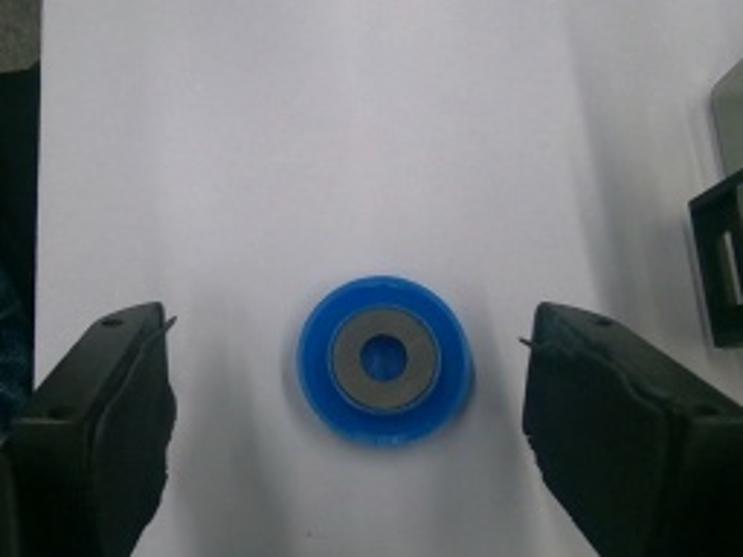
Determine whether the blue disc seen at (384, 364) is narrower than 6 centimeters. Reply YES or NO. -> YES
